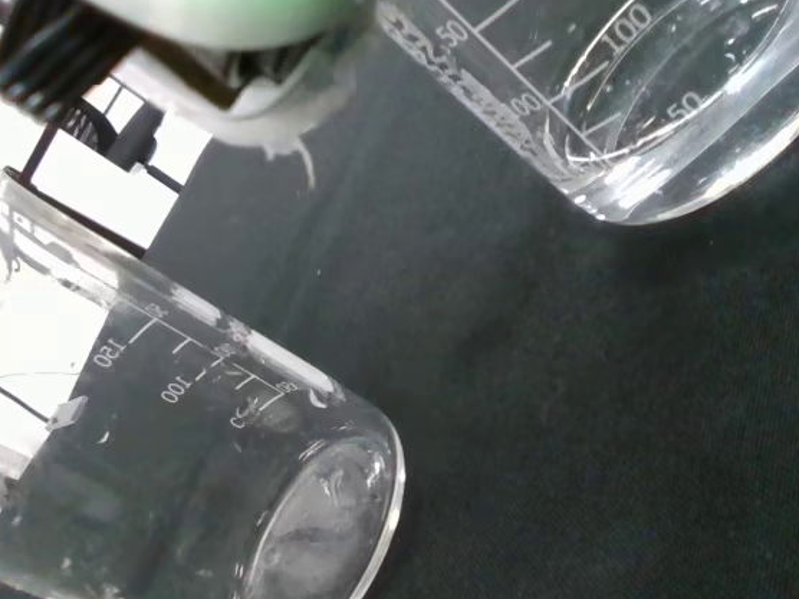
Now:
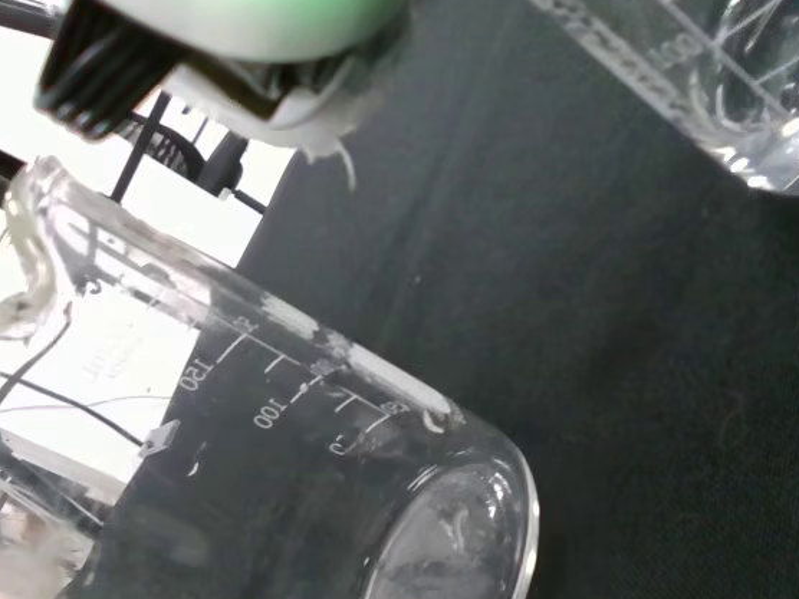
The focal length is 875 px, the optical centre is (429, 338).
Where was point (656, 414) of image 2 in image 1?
[500, 396]
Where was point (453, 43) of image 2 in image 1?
[363, 50]
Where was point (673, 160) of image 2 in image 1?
[532, 183]
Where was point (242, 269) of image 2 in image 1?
[154, 248]
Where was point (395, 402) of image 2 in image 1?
[288, 382]
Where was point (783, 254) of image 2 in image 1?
[603, 270]
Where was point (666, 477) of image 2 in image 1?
[502, 446]
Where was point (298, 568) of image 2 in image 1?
[196, 518]
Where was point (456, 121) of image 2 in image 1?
[361, 126]
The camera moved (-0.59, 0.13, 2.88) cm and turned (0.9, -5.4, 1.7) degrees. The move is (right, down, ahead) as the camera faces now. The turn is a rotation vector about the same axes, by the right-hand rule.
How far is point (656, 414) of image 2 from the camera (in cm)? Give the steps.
Same point in image 1: (500, 396)
Lens distortion: small
With the camera's turn undone = (500, 396) rotated by (-0.9, 5.4, -1.7) degrees = (586, 407)
Parallax in x = 586 - 656 = -70 px
Pixels from centre = 586 - 429 = 157 px
Depth = (focal length · move right - pixels from centre · move ahead) / parallax = (875 · (-0.59) - 157 · 2.88) / (-70) = (-516.25 - 452.16) / (-70) = -968.41 / (-70) = 13.8 cm
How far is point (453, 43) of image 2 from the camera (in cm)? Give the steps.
Same point in image 1: (363, 50)
Lens distortion: small
With the camera's turn undone = (363, 50) rotated by (-0.9, 5.4, -1.7) degrees = (437, 67)
Parallax in y = 67 - 43 = 24 px
Pixels from centre = 67 - 338 = -271 px
Depth = (focal length · move down - pixels from centre · move ahead) / parallax = (875 · 0.13 - (-271) · 2.88) / 24 = (113.75 - (-780.48)) / 24 = 894.23 / 24 = 37.3 cm
